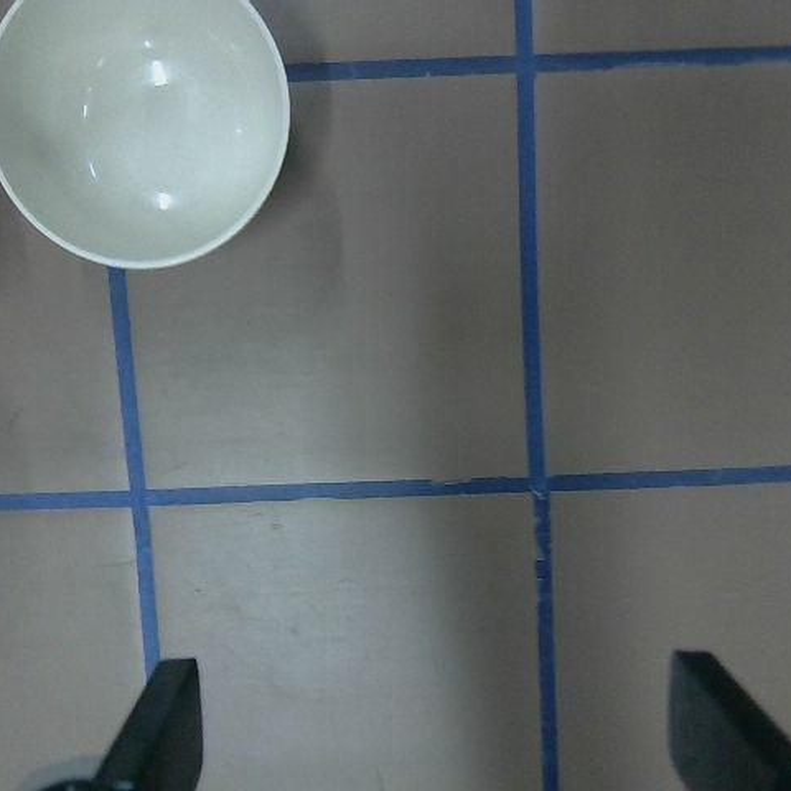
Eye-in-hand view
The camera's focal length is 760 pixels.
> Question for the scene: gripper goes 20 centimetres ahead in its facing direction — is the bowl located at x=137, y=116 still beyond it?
Yep
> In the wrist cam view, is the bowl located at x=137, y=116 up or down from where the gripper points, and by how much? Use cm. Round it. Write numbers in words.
Up by nineteen centimetres
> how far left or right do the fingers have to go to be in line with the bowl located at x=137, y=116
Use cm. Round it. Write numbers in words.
Left by fifteen centimetres
